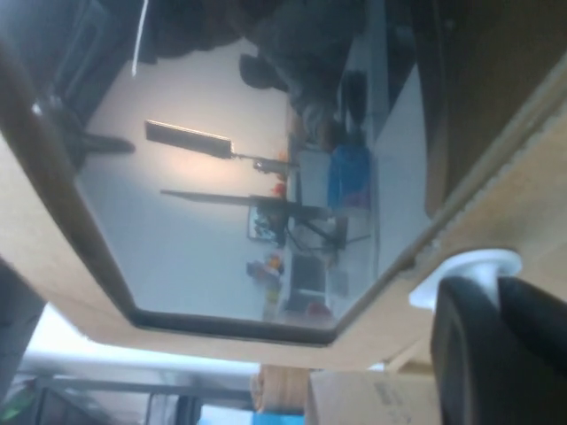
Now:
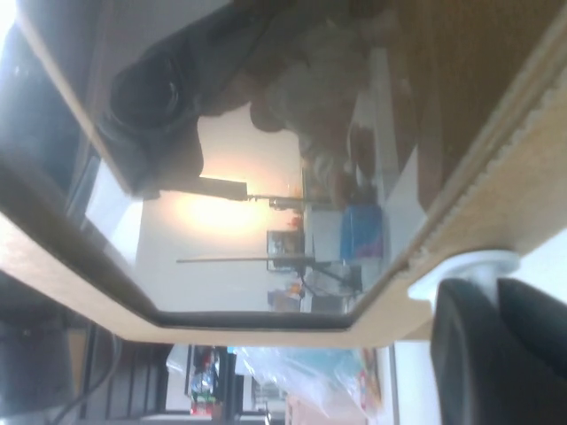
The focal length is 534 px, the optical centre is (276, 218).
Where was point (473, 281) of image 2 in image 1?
moved
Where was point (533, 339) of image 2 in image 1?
on the gripper
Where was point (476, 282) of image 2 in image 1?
moved
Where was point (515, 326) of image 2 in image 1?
on the gripper
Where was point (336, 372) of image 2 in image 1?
out of view
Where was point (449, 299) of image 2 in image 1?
on the gripper
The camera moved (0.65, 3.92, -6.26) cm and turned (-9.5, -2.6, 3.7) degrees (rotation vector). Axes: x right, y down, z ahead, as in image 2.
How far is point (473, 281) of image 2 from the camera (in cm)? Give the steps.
In image 1: it moved, so can't triangulate
Estimated depth ≈ 11.4 cm
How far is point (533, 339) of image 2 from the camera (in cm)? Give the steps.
In image 1: it moves with the camera, so can't triangulate
Estimated depth ≈ 8.3 cm
